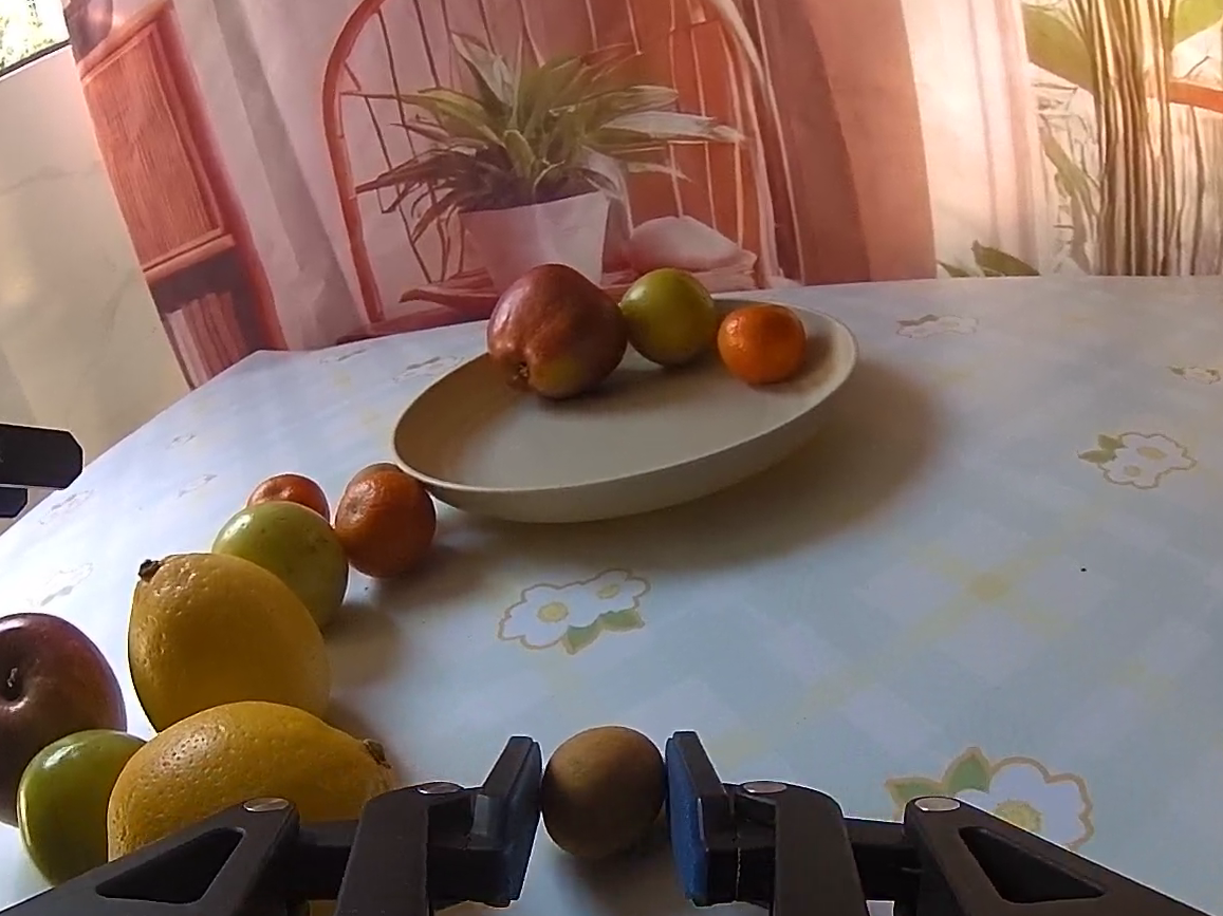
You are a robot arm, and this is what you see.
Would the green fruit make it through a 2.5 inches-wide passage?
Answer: Yes.
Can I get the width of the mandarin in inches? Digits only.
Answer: 1.6
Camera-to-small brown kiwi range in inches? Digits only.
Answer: 5.1
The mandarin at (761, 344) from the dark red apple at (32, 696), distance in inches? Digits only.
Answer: 11.9
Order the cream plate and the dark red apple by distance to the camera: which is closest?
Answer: dark red apple
